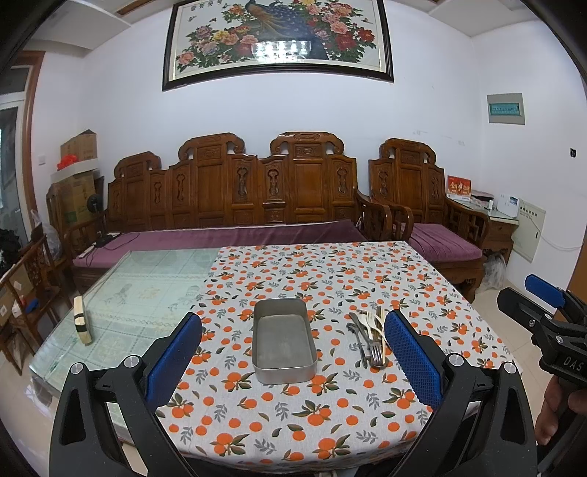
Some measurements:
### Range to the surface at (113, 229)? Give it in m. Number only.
1.538

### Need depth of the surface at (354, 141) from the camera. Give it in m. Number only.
1.487

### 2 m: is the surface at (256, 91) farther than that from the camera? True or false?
false

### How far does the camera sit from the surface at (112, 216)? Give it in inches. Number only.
59.8

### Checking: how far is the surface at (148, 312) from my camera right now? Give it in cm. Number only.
55.6

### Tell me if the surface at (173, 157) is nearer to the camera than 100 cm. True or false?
false

